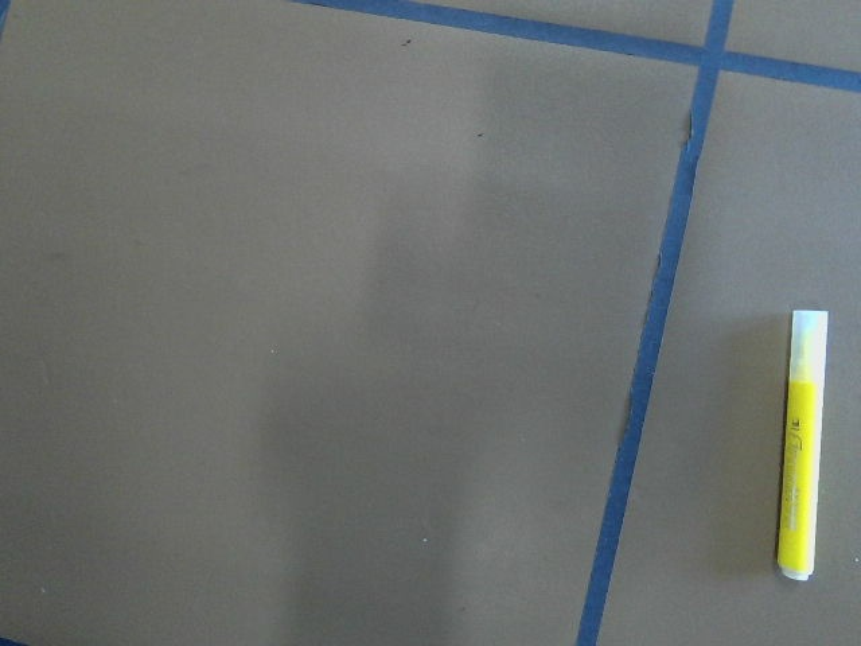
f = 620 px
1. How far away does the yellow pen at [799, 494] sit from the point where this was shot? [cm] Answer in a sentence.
The yellow pen at [799, 494] appears at a camera distance of 30.6cm.
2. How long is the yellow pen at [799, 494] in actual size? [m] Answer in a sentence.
At its longest, the yellow pen at [799, 494] measures roughly 0.132m.
